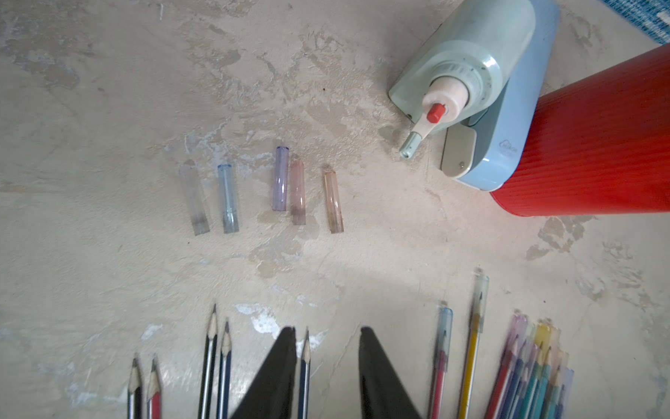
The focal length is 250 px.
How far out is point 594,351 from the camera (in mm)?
273

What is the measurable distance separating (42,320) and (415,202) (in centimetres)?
26.2

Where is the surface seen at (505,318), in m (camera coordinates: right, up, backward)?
(0.159, -0.094, -0.241)

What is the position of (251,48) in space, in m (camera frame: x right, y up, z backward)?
(-0.065, 0.117, -0.189)

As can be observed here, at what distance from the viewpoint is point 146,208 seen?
0.536ft

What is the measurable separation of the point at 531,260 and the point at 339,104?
0.778 feet

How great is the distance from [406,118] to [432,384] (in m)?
0.214

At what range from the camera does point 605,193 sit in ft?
0.572

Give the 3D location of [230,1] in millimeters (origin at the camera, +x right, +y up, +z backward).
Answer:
(-81, 151, -186)

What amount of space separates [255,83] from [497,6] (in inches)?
6.61

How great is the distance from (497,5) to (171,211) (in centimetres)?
24.3

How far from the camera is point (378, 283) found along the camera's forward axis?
20.6 cm

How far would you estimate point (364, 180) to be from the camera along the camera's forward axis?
0.684 ft

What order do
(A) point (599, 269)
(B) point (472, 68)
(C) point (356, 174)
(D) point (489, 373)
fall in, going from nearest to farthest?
1. (B) point (472, 68)
2. (C) point (356, 174)
3. (D) point (489, 373)
4. (A) point (599, 269)

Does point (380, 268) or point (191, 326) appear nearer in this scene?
point (191, 326)

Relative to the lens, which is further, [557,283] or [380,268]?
[557,283]

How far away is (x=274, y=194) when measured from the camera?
0.186 metres

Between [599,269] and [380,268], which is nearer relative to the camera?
[380,268]

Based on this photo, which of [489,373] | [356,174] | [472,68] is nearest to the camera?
[472,68]

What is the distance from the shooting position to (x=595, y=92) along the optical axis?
16.9cm

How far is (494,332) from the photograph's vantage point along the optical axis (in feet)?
0.776

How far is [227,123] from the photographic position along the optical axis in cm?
18.1

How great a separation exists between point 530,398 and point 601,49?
402 millimetres
